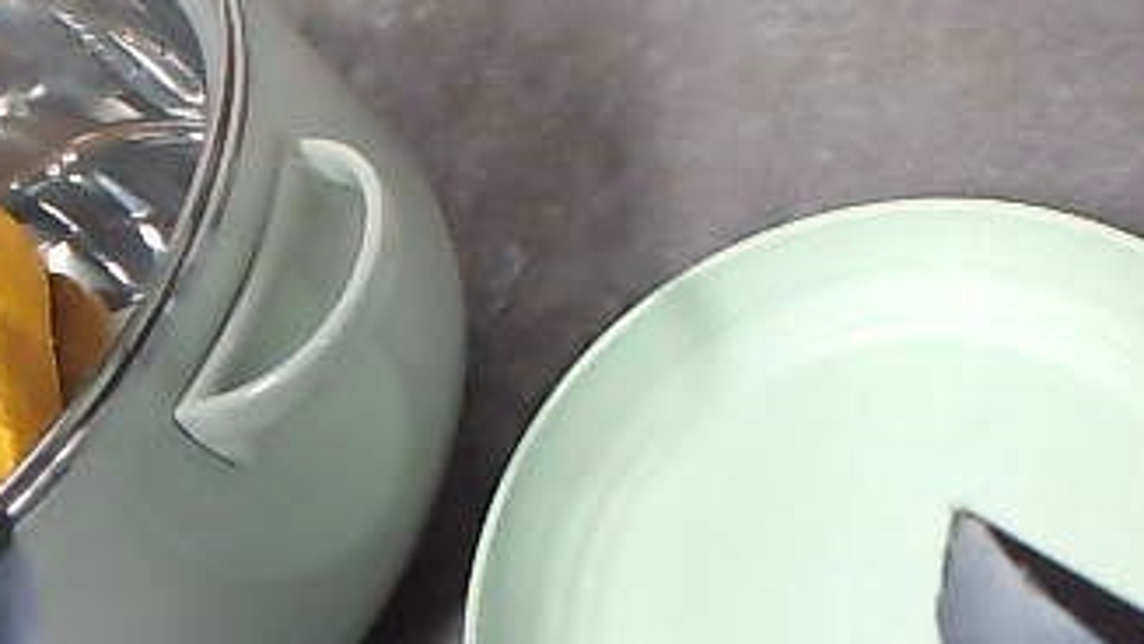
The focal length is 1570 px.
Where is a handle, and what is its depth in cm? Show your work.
Position in the image: (229, 418)
Edges: (227, 456), (363, 156)
Size in pixels = √((363 − 227)² + (456 − 156)²) = 329 px
Real size ≈ 7.2 cm
Distance from the camera = focal length × real size / size in pixels = 1570 × 7.2 / 329 = 34.4 cm
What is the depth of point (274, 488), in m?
0.351
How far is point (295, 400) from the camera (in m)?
0.330
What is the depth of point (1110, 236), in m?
0.365
